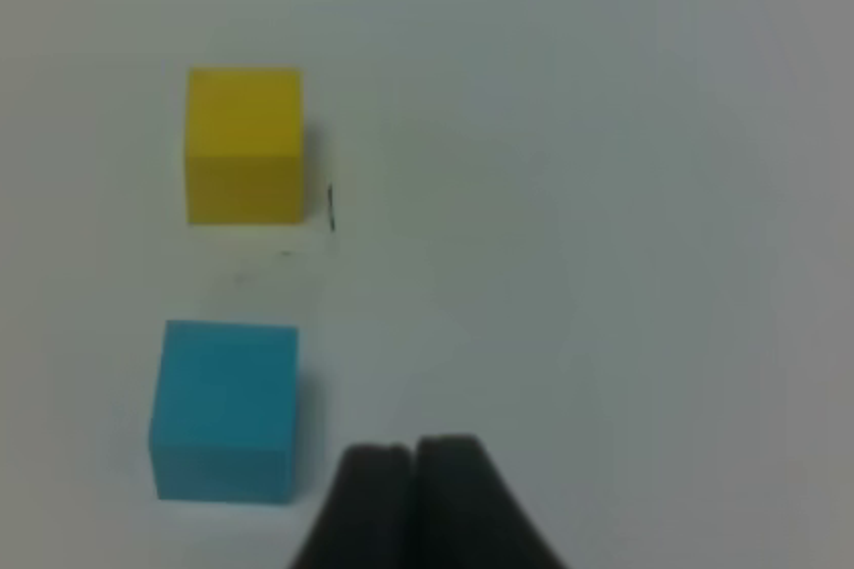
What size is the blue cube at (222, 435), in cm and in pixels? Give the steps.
True size: about 5.2 cm
Edge pixels: (219, 500), (228, 325)
Apparent size = sqrt((228 - 219)^2 + (500 - 325)^2) = 175 px
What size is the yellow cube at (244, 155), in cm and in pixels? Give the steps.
True size: about 5.4 cm
Edge pixels: (244, 70), (244, 223)
Apparent size = 223 - 70 = 153 px
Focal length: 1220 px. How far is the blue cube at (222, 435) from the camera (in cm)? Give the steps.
Depth = focal length * true size / apparent size = 1220 * 5.2 / 175 = 36.3 cm
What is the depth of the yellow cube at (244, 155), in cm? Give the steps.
Depth = focal length * true size / apparent size = 1220 * 5.4 / 153 = 43.1 cm
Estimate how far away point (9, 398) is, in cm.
39.1
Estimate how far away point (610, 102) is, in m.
0.482
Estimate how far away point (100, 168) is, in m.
0.450
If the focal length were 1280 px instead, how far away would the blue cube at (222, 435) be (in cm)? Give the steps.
Depth = focal length * true size / apparent size = 1280 * 5.2 / 175 = 38.0 cm
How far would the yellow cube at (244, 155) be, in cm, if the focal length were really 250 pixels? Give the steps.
Depth = focal length * true size / apparent size = 250 * 5.4 / 153 = 8.8 cm
